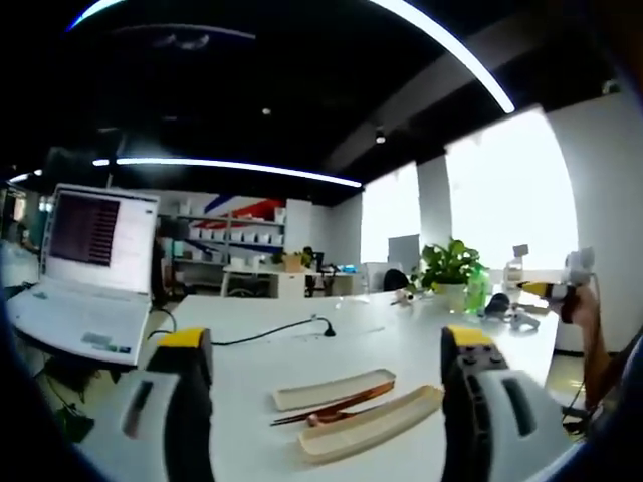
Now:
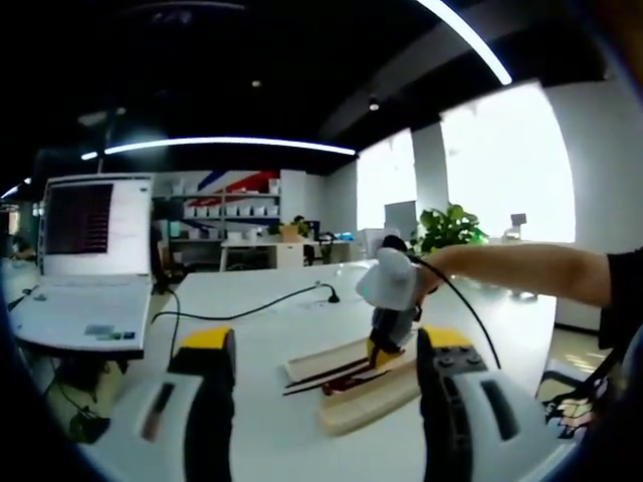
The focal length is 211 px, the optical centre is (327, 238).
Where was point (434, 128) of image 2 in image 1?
[439, 160]
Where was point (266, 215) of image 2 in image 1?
[270, 243]
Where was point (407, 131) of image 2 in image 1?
[412, 163]
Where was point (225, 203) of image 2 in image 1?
[230, 228]
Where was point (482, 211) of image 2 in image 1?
[483, 245]
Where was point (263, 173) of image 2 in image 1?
[270, 200]
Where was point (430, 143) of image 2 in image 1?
[435, 176]
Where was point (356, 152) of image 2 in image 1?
[361, 184]
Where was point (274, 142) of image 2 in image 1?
[282, 171]
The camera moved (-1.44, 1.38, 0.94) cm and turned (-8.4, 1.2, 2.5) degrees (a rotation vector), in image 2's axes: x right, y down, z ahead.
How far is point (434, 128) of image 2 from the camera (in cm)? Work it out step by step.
Same point in image 1: (439, 160)
Lens distortion: too large to triangulate
Estimated depth ≈ 254.7 cm
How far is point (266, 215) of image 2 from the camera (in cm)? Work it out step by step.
Same point in image 1: (270, 243)
Lens distortion: small
Without the rotation = (270, 243) rotated by (8.4, -1.2, -2.5) degrees = (264, 215)
Disparity in x = 264 - 266 = -2 px, too small to triangulate
Estimated depth ≈ 506.5 cm
